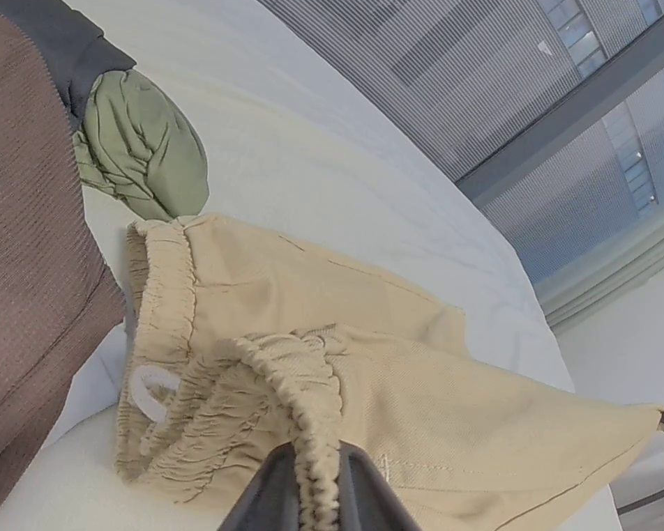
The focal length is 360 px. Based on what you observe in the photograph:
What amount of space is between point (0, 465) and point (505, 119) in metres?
1.649

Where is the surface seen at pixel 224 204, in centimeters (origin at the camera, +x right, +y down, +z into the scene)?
(-9.3, -5.3, 30.3)

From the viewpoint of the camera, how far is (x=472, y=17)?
1051 millimetres

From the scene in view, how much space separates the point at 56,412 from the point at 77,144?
17.5cm

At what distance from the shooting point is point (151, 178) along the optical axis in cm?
22.5

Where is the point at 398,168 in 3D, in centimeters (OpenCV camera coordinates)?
(15.3, -22.0, 80.6)

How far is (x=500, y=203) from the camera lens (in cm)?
147.7

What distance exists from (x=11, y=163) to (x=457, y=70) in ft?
4.584

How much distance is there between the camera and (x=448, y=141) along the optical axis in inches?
55.51

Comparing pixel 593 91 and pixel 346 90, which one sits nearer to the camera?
pixel 346 90

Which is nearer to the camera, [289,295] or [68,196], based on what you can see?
[68,196]

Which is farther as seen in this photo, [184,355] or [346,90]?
[346,90]

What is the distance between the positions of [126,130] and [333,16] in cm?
110.1

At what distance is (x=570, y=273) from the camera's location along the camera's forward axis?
1.663m

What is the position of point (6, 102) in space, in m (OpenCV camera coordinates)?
(-0.171, -0.087, 0.138)

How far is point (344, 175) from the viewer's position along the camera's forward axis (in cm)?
53.1

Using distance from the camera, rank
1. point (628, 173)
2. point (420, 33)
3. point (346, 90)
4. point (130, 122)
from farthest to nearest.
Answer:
1. point (628, 173)
2. point (420, 33)
3. point (346, 90)
4. point (130, 122)

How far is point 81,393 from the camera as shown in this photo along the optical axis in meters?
0.137

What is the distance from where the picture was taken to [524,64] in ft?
3.849

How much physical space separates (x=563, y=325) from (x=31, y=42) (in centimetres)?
236.3

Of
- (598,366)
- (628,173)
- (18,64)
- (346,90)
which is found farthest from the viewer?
(598,366)

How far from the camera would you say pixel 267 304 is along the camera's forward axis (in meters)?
0.214

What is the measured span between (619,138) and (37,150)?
1865 mm
